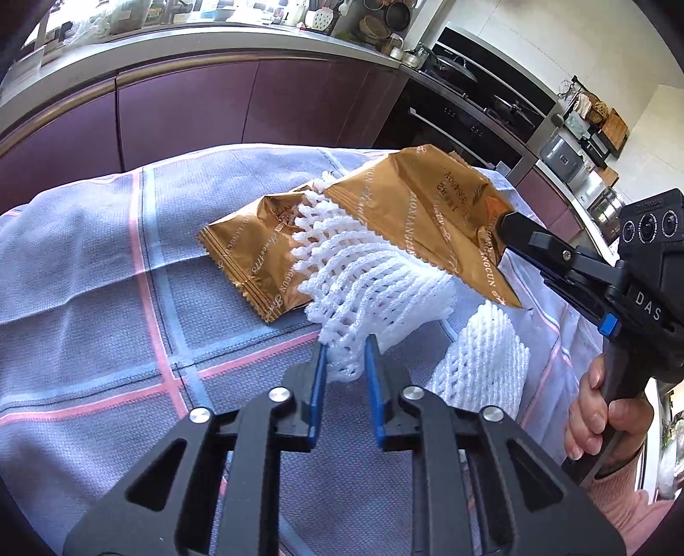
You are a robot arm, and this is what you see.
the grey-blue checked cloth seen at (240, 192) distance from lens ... 149 millimetres
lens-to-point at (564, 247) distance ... 95 millimetres
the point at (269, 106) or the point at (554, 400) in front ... the point at (554, 400)
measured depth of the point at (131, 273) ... 99 millimetres
